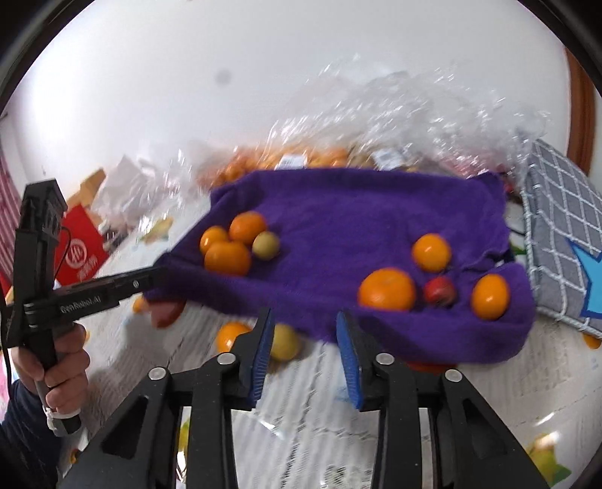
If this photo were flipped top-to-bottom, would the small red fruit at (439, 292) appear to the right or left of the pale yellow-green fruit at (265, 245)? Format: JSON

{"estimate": "right"}

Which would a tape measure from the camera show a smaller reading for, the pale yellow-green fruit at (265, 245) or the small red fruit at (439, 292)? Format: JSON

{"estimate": "the small red fruit"}

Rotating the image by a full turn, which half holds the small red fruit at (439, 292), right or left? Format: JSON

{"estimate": "right"}

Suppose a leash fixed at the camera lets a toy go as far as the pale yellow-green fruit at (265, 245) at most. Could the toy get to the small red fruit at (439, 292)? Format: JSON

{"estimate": "yes"}

